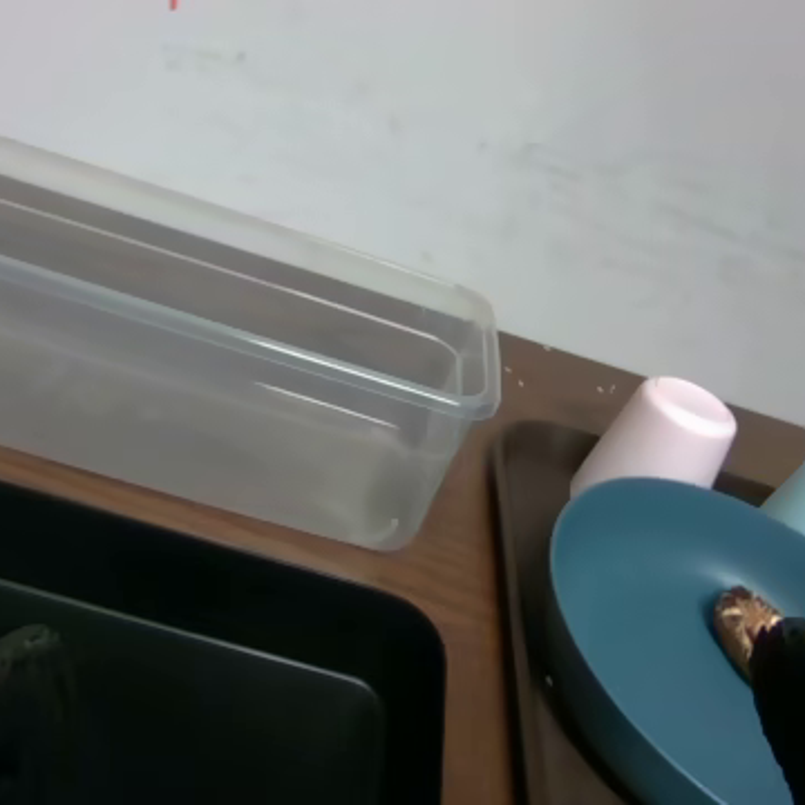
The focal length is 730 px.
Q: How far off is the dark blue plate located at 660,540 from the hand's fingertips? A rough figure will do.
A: 32 cm
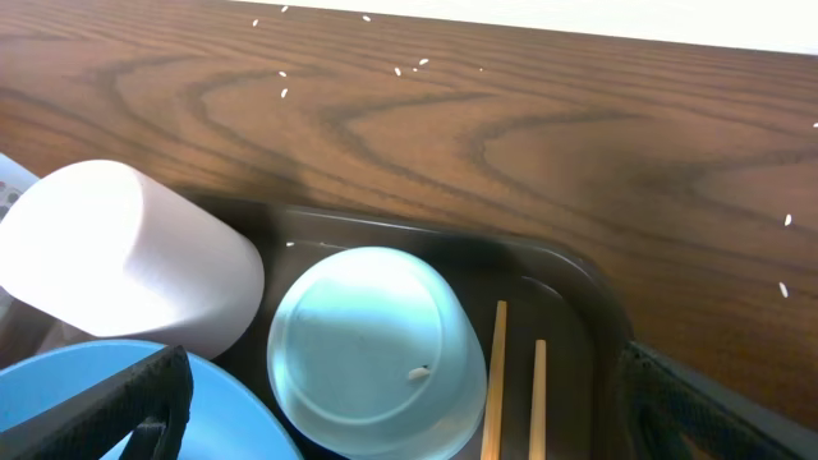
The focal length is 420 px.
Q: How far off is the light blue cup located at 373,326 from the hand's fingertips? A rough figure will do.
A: 2 cm
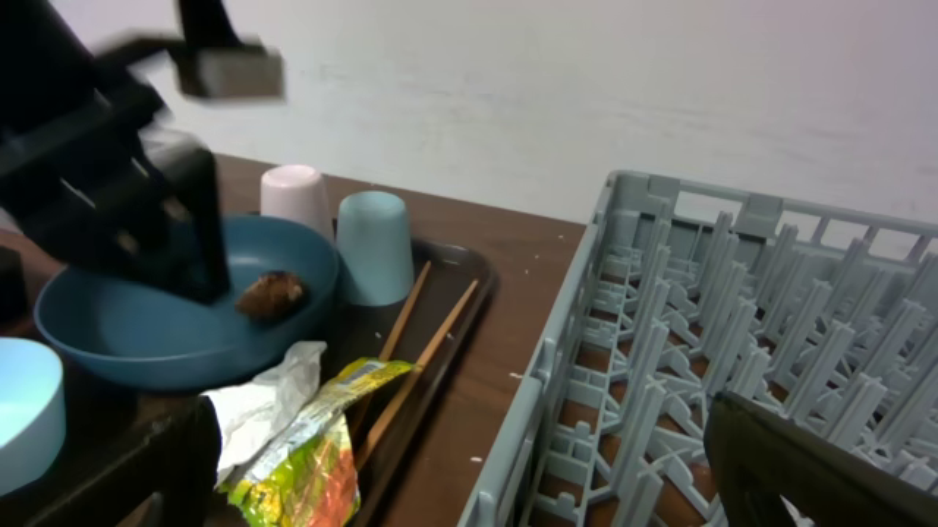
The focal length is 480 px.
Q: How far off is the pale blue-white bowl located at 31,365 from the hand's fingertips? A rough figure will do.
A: 31 cm
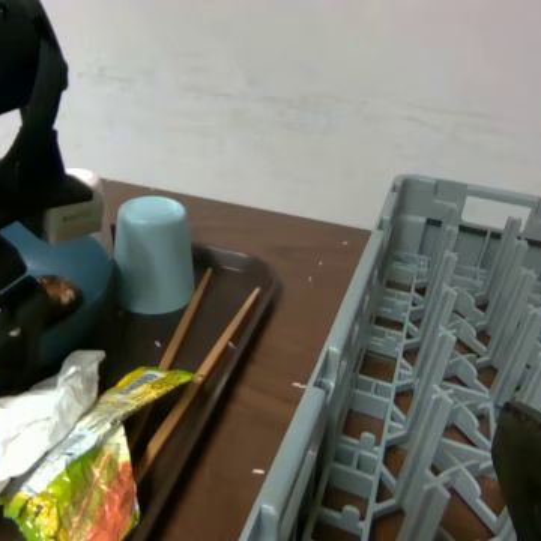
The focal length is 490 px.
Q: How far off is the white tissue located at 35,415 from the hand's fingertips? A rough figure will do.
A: 21 cm
